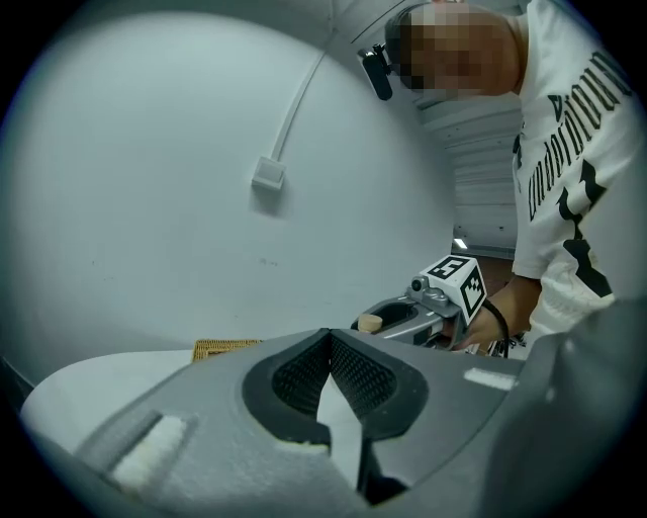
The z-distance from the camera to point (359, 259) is 72.1 cm.
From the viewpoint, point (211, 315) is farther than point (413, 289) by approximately 19.7 cm.
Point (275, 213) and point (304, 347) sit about 48.5 cm from each other.
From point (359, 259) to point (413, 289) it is 50.7 cm.
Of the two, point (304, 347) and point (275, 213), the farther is point (275, 213).
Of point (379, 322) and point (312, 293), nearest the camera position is point (379, 322).
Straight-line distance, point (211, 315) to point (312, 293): 37.5 cm.
